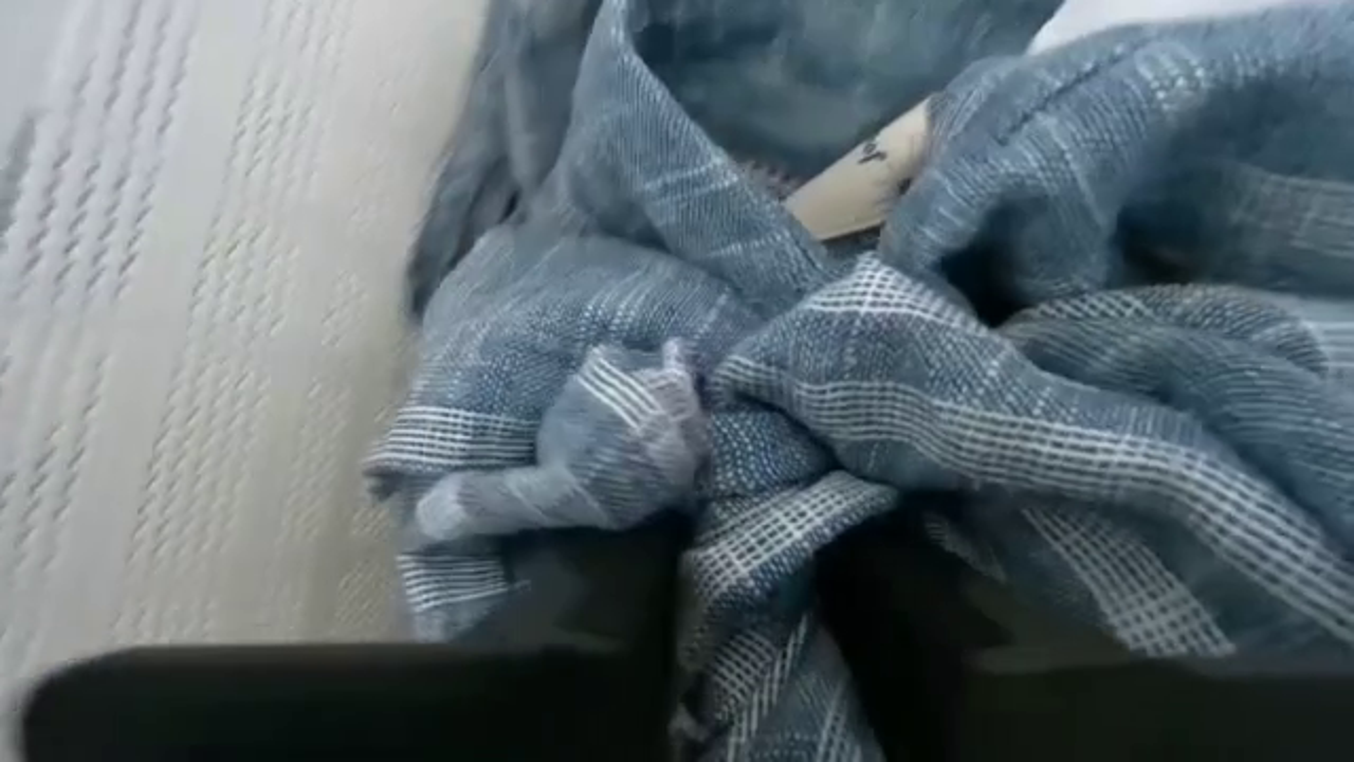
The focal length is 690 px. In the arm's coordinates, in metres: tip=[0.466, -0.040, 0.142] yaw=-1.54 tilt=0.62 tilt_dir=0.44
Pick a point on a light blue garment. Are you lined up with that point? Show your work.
Light blue garment: pixel (745, 555)
Spot straight below the gripper: (745, 502)
Gap right in the image: about 0.006 m
Gap up in the image: about -0.007 m
Image right, in the arm's axes = (cos(yaw), sin(yaw)) = (cos(-1.54), sin(-1.54)) = (0.031, -1.000)
Image up, in the arm's axes = (-sin(yaw), cos(yaw)) = (1.000, 0.031)
Move = gap right * image right + gap up * image up = 0.006 * (0.031, -1.000) + (-0.007) * (1.000, 0.031) = (-0.007, -0.006) m
Target = tip + move = (0.466, -0.040) + (-0.007, -0.006) = (0.459, -0.046) m
Length of the move = sqrt((-0.007)^2 + (-0.006)^2) = 0.009 m
Lined up (within 0.02 m)? 0.009 < 0.02, so yes
